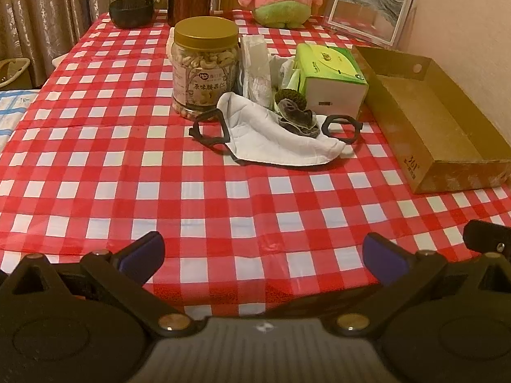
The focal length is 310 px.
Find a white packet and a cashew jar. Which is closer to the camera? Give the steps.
White packet: at (256, 70), depth: about 44.1 cm
Cashew jar: at (206, 66), depth: about 39.9 cm
Comparison: 39.9 < 44.1
Answer: cashew jar
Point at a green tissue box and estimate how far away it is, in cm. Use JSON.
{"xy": [330, 76], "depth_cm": 43.3}
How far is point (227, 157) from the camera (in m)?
0.413
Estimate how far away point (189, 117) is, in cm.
45.8
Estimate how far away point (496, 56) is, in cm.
44.7
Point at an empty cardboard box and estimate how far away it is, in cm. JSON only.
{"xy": [436, 119], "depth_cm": 54.3}
